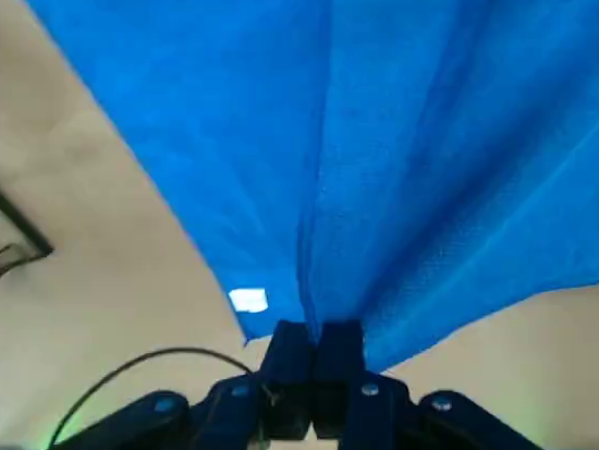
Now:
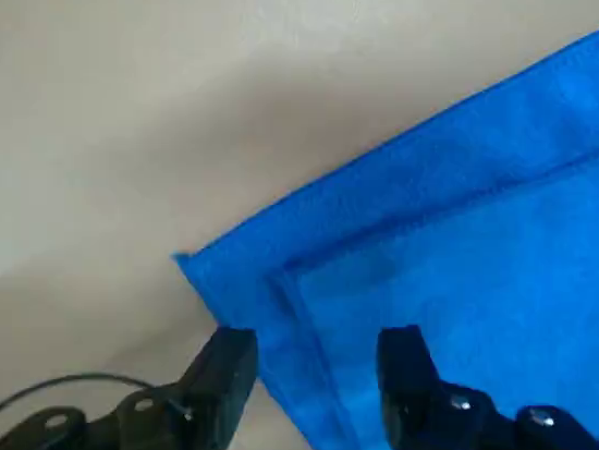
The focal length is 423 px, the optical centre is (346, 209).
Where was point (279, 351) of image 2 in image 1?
[85, 69]
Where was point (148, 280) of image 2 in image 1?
out of view
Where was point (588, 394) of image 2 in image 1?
[297, 146]
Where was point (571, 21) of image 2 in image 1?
out of view
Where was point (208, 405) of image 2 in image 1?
on the gripper
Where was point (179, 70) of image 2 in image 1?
out of view
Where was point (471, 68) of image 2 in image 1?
out of view
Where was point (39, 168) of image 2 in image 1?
out of view
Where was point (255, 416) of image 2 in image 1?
[85, 118]
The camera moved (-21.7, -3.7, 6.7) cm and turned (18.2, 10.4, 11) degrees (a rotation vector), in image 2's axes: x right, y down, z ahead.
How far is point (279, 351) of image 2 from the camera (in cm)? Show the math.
Same point in image 1: (85, 69)
Lens distortion: small
Corrected for the turn = (85, 69) rotated by (-18.2, -10.4, -11) degrees = (-35, 263)
Shift in x = -35 - 279 = -314 px
Pixels from centre = -35 - 346 = -381 px
Depth = (focal length · move right - pixels from centre · move ahead) / shift = (423 · (-21.7) - (-381) · 6.7) / (-314) = (-9179.1 - (-2552.7)) / (-314) = -6626.4 / (-314) = 21.1 cm
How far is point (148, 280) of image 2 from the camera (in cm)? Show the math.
Same point in image 1: out of view, so can't triangulate
Depth ≈ 19.9 cm
